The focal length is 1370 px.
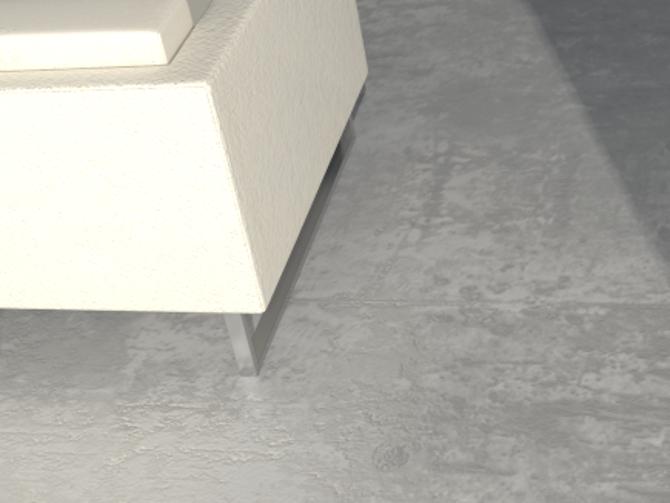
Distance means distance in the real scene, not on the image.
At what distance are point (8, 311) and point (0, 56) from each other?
675 mm

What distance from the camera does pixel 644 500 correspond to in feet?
6.53

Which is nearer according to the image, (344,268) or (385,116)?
(344,268)

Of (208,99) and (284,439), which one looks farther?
(284,439)

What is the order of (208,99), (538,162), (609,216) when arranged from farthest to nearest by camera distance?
(538,162)
(609,216)
(208,99)

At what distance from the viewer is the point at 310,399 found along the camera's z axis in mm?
2293

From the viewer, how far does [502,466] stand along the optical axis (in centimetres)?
209

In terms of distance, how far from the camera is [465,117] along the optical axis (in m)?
2.95

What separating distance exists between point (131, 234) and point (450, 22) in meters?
1.37

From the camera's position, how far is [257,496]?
83.9 inches

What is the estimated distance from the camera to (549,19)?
10.6 ft

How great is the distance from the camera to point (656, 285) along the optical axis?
7.81 feet

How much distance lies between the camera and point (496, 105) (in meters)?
2.96

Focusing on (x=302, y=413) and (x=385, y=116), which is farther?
(x=385, y=116)

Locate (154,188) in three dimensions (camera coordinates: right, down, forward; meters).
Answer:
(-0.28, -0.10, 2.14)

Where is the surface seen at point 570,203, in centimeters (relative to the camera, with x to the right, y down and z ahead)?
(45, -9, 262)

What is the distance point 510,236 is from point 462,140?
0.37 metres

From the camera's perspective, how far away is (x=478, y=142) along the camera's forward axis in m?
2.86

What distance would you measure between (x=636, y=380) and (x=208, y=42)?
34.1 inches

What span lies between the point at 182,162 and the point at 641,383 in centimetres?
81

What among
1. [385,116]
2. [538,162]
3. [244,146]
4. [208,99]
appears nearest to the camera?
[208,99]

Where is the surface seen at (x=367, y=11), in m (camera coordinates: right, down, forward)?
(0.08, -0.61, 3.45)

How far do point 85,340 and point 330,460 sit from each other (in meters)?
0.61
